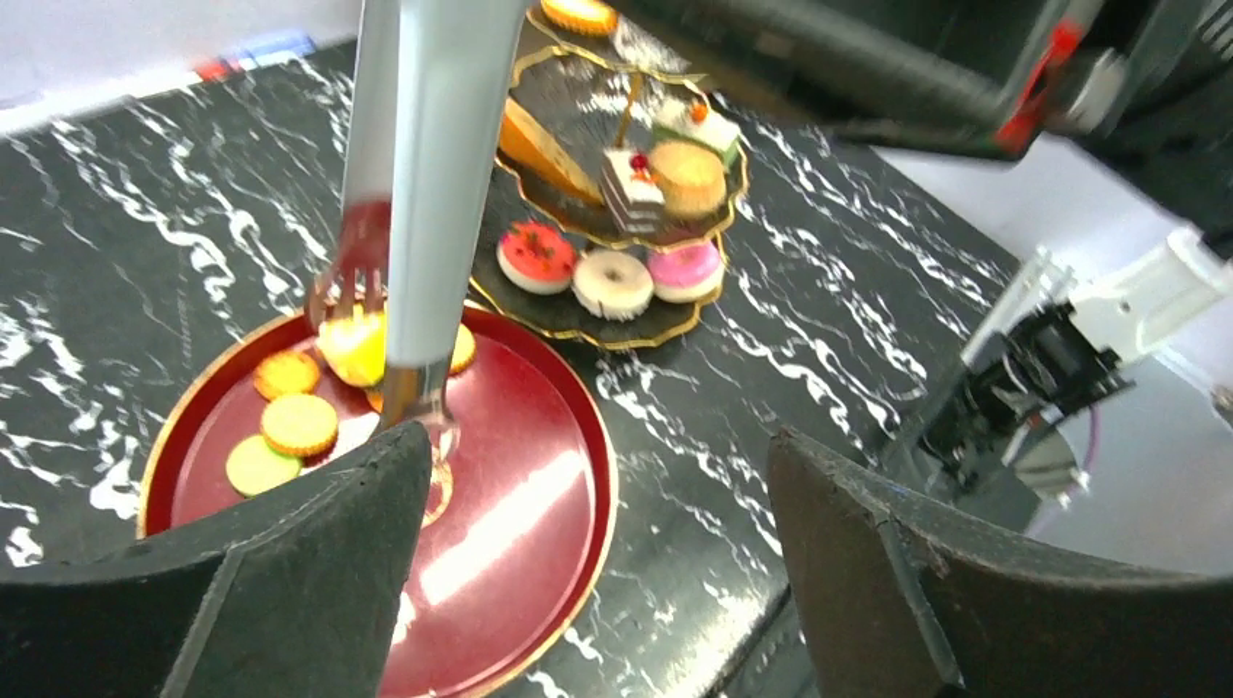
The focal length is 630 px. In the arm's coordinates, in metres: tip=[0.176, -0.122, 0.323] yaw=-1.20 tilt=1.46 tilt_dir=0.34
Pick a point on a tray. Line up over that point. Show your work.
Tray: at (519, 519)
Spot straight below the gripper: (478, 640)
Offset right in the picture: about 0.021 m
Offset up in the picture: about 0.081 m
Picture right, in the arm's axes = (cos(yaw), sin(yaw)) = (cos(-1.20), sin(-1.20)) = (0.362, -0.932)
Picture up, in the arm's axes = (-sin(yaw), cos(yaw)) = (0.932, 0.362)
Move = offset right * picture right + offset up * picture up = 0.021 * (0.362, -0.932) + 0.081 * (0.932, 0.362) = (0.083, 0.010) m
Target = tip + move = (0.176, -0.122) + (0.083, 0.010) = (0.259, -0.112) m
Length of the move = sqrt(0.083^2 + 0.010^2) = 0.084 m
Lined up already (within 0.02 m)? 0.084 >= 0.02, so no
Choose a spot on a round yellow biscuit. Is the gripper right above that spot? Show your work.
Round yellow biscuit: at (259, 468)
Spot straight below the gripper: (478, 640)
Offset right in the picture: about -0.155 m
Offset up in the picture: about 0.098 m
Picture right, in the arm's axes = (cos(yaw), sin(yaw)) = (cos(-1.20), sin(-1.20)) = (0.362, -0.932)
Picture up, in the arm's axes = (-sin(yaw), cos(yaw)) = (0.932, 0.362)
Move = offset right * picture right + offset up * picture up = -0.155 * (0.362, -0.932) + 0.098 * (0.932, 0.362) = (0.035, 0.180) m
Target = tip + move = (0.176, -0.122) + (0.035, 0.180) = (0.211, 0.058) m
Length of the move = sqrt(0.035^2 + 0.180^2) = 0.183 m
Lined up (within 0.02 m)? 0.183 >= 0.02, so no
